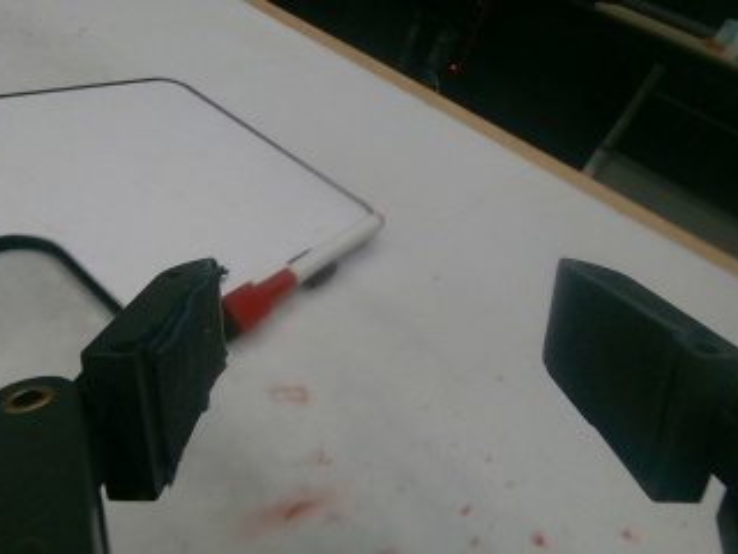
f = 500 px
<question>What distance separates the point at 547,280 from the camera? No need to be exact.</question>
<answer>312 mm.</answer>
<question>is the point at 649,428 closer than 150 mm to the camera</question>
<answer>Yes.</answer>
<question>Which is nearest the camera out of the point at 492,345 and the point at 492,213?</question>
<answer>The point at 492,345.</answer>
<question>Estimate the distance from the camera to the point at 31,356. No need to be exact.</question>
<answer>170 mm.</answer>
<question>If I'm looking through this camera, how far away is the point at 342,384? No need to be exact.</question>
<answer>204 mm.</answer>
<question>Give the depth of the point at 623,238 relative to the camera. No need to be exact.</question>
<answer>393 mm.</answer>
<question>What distance separates the point at 492,345 from the point at 547,280? No need to be exact.</question>
<answer>85 mm.</answer>
